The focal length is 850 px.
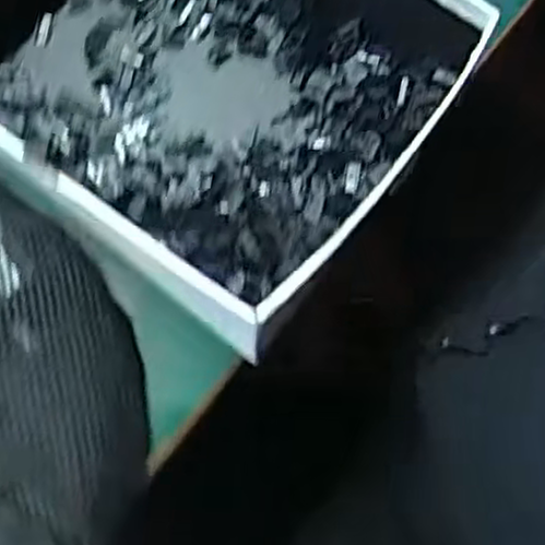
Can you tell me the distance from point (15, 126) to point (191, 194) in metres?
0.105

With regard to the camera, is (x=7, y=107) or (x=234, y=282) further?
(x=7, y=107)

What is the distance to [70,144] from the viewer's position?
17.84 inches

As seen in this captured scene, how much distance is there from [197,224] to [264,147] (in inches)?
2.35

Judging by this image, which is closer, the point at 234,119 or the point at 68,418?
the point at 68,418

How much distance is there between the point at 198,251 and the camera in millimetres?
424

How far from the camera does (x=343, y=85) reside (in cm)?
46.5

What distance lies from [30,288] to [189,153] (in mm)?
112

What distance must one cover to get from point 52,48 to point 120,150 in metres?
0.081

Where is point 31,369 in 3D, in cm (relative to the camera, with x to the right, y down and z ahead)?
(-11.6, 4.7, 41.3)

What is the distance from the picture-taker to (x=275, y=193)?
0.442 meters

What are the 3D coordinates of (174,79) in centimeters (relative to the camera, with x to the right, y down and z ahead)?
(-5.6, -11.0, 47.5)

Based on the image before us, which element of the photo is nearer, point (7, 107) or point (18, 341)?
point (18, 341)

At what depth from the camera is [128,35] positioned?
0.478m

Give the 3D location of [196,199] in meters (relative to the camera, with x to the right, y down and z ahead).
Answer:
(-0.040, -0.038, 0.444)

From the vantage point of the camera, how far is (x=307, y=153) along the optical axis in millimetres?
452

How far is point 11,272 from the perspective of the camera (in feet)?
1.353

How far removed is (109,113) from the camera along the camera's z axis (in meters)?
0.459

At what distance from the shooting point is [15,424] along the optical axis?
0.407 m

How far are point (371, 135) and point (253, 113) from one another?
2.63 inches

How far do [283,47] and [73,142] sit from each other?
0.428 feet
